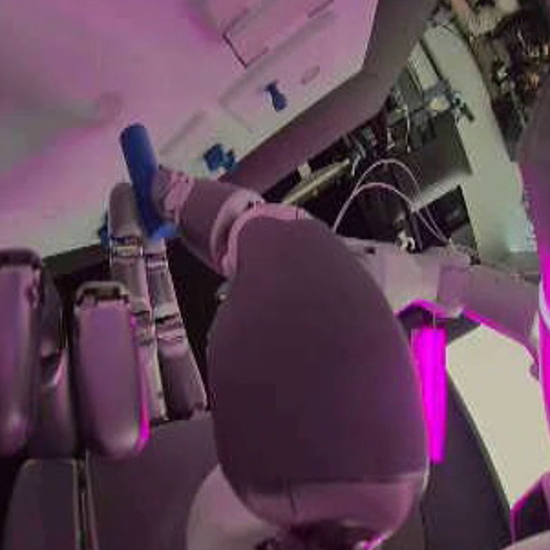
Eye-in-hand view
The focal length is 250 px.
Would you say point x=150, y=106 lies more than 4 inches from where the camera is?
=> Yes.
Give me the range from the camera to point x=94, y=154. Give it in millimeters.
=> Approximately 136 millimeters.
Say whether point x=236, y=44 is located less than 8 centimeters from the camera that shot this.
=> No.
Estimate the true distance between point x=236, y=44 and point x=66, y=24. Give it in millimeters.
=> Approximately 89 millimeters.
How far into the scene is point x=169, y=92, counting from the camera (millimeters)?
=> Approximately 140 millimeters.
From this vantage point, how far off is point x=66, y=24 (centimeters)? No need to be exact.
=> Approximately 5 centimeters.
